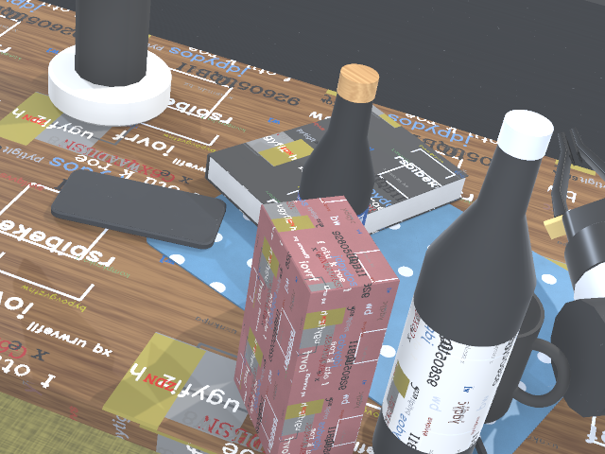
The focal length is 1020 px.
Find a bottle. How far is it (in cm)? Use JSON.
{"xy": [467, 306], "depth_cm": 65.5}
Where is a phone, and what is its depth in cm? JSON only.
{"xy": [140, 209], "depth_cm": 96.8}
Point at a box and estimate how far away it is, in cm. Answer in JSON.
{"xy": [312, 325], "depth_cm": 67.0}
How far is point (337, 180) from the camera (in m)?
0.806
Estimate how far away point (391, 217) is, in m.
1.014
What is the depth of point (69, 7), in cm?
148.1
